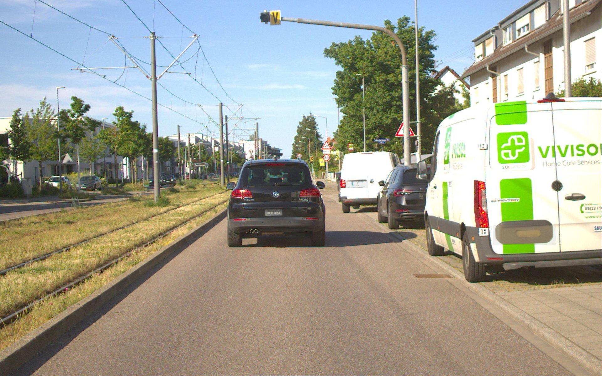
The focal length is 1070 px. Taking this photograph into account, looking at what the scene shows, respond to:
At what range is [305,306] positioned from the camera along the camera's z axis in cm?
1185

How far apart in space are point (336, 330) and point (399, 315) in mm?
1234

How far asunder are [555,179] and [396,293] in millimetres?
2334

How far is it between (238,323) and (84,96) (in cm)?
6423

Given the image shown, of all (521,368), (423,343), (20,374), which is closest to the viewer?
(20,374)

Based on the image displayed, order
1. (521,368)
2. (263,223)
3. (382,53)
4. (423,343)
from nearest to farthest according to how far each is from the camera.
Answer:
(521,368), (423,343), (263,223), (382,53)

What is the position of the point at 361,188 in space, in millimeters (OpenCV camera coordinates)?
(1980, 150, 34287)

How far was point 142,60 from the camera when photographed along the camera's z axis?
44.5 meters

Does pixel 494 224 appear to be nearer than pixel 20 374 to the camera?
No

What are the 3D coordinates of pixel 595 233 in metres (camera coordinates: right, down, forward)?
(3.53, 0.58, 12.77)

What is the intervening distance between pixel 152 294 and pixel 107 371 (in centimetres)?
483

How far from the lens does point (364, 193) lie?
34290mm

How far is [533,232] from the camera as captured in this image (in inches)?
500

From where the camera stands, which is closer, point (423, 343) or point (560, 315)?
point (423, 343)

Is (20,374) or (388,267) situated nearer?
(20,374)

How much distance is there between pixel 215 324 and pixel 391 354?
7.19 ft

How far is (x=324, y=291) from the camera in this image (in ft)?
43.0

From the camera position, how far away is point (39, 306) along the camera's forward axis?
1121cm

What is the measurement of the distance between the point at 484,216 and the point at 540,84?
39515 mm

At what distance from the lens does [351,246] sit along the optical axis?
20.4 m

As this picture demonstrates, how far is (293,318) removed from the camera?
10969mm

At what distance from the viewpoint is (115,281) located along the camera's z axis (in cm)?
1384

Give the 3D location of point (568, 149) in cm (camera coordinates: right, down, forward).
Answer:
(321, -41, 1279)
